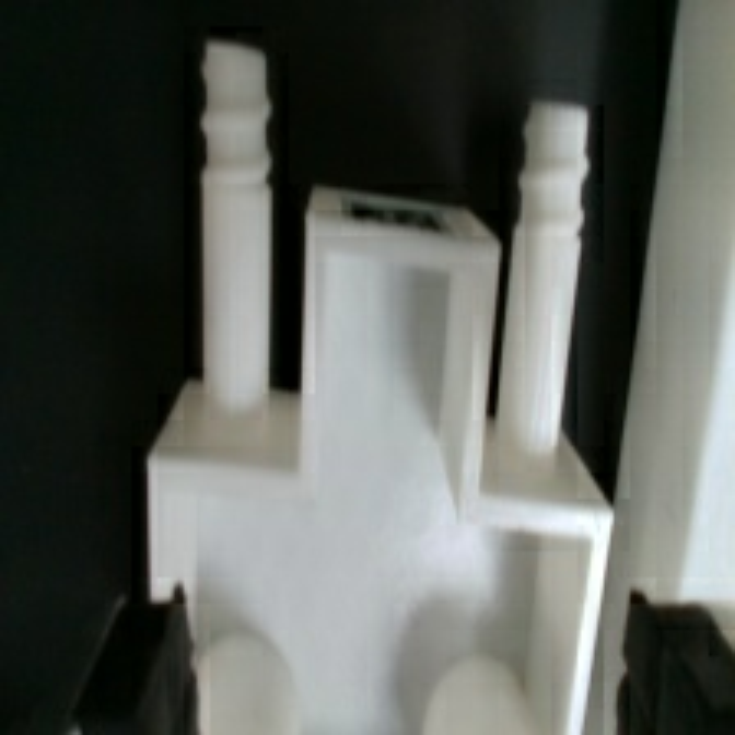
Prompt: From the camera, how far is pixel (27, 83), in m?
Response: That's 0.123 meters.

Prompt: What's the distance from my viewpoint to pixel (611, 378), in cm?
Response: Roughly 14.4 centimeters.

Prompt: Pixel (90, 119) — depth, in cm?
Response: Estimated at 12.6 centimeters.

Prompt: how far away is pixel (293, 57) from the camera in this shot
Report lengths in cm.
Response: Approximately 12.5 centimeters.

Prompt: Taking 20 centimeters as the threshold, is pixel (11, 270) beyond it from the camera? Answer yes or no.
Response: no

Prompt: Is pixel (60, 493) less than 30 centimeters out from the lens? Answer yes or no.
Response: yes

